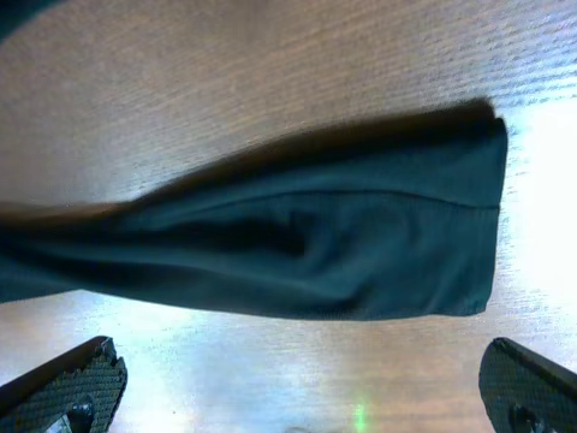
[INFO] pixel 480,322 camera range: 10 inches
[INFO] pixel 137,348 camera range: 14 inches
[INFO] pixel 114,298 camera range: 12 inches
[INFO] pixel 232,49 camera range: 7 inches
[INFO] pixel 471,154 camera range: 7 inches
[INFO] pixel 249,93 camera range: 7 inches
